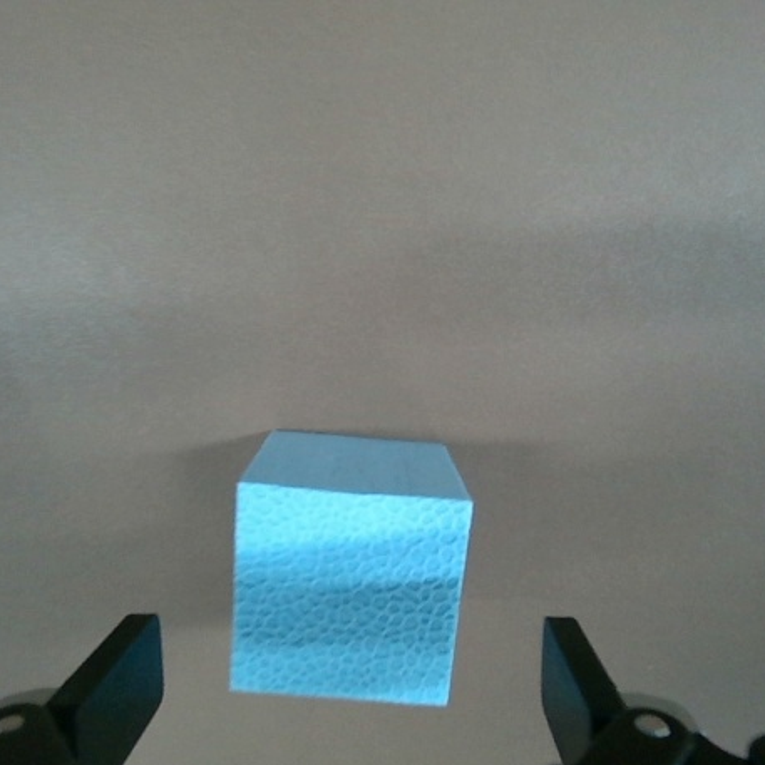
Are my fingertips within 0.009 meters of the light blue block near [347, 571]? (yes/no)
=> no
